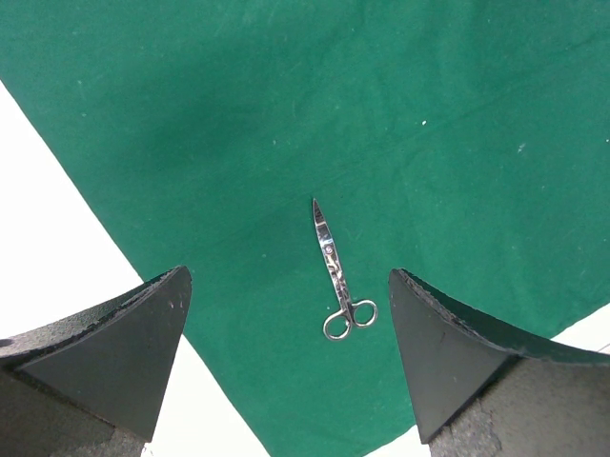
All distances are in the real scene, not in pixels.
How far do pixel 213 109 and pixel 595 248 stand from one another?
0.421 m

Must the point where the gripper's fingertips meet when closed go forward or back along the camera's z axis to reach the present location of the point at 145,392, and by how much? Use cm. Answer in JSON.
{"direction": "back", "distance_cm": 4.2}

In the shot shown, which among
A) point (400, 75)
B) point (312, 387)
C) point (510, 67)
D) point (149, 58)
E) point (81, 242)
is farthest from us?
point (312, 387)

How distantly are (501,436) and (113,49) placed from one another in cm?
26.3

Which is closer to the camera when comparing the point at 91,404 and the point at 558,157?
the point at 91,404

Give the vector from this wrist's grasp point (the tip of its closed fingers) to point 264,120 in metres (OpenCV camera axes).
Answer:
(-0.022, -0.096, 0.114)

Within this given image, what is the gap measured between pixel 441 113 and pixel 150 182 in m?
0.229

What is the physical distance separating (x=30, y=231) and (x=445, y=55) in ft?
1.056

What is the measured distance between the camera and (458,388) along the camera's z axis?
83 millimetres

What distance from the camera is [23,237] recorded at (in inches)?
9.53

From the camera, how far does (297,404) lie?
35.1 cm

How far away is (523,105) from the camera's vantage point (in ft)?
1.054

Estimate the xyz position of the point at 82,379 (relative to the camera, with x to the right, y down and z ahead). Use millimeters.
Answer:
(-46, 30, 77)

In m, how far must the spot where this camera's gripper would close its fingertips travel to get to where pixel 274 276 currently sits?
0.156

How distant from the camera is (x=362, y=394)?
1.215ft

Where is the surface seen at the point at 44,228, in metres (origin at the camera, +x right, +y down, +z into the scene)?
(-0.170, -0.003, 0.244)

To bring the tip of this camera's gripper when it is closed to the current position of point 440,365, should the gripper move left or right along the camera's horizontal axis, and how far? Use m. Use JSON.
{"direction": "right", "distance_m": 0.040}

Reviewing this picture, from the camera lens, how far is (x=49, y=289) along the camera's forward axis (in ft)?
0.843

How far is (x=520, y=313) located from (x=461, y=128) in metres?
0.222

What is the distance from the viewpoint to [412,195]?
317 mm

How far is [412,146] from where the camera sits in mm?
302

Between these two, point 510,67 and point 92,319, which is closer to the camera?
point 92,319

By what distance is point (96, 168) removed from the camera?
0.793ft

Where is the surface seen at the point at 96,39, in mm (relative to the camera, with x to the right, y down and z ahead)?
(-123, -115, 221)

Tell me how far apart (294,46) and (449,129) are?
0.144 meters

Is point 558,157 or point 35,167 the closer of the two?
point 35,167

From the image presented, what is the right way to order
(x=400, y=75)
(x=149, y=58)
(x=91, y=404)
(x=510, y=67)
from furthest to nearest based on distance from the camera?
(x=510, y=67)
(x=400, y=75)
(x=149, y=58)
(x=91, y=404)
